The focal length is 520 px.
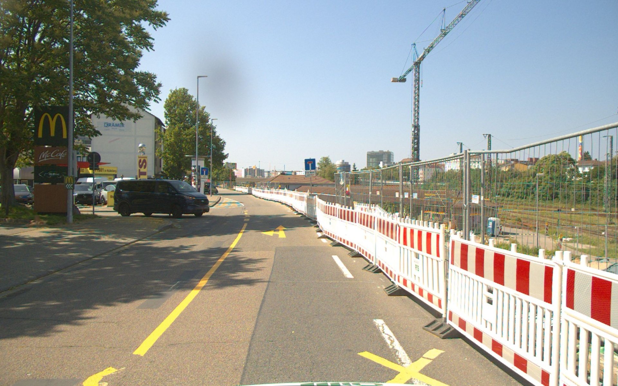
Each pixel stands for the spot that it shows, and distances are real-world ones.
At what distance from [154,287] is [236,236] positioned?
9.24 m

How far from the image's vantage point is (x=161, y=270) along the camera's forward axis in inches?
402

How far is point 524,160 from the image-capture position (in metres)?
5.00

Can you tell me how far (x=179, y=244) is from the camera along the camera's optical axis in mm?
15448

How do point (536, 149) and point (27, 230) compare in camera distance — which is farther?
point (27, 230)

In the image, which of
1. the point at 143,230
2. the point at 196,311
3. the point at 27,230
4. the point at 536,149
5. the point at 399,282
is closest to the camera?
the point at 536,149

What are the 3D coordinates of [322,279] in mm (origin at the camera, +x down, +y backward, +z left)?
(1469, -8950, -142)

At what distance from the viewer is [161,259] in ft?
38.6

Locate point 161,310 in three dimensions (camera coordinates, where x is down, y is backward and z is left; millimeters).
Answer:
(1497, -6783, 1998)

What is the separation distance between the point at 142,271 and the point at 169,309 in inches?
145

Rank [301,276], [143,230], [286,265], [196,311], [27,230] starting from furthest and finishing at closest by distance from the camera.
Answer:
1. [143,230]
2. [27,230]
3. [286,265]
4. [301,276]
5. [196,311]

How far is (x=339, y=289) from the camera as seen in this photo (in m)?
8.14

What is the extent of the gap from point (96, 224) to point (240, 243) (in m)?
8.33

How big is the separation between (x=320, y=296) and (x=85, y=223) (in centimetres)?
1637

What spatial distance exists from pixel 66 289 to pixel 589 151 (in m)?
7.74

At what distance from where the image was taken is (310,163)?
93.4 ft

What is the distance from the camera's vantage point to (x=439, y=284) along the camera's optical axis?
19.9 ft

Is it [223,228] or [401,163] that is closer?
[401,163]

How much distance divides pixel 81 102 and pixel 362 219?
17363 mm

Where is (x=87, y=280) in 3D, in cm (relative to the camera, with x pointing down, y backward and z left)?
(153, -918, 401)

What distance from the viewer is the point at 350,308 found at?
6.79 metres

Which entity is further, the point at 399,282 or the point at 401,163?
the point at 401,163

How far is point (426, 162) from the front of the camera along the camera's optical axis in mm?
8423
